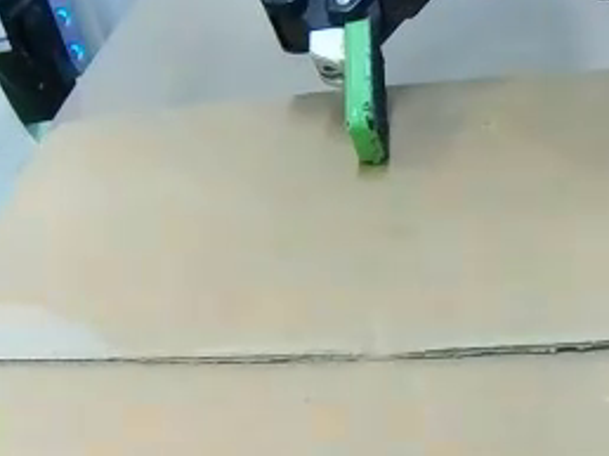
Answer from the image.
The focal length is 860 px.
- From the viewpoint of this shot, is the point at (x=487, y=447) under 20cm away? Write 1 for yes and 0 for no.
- 1
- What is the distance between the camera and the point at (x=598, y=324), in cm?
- 18.0cm.
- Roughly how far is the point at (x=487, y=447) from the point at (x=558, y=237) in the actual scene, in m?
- My estimate is 0.080m.
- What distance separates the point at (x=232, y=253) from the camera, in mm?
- Somewhere near 220mm.
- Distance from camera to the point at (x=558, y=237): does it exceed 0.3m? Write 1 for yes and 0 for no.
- 0
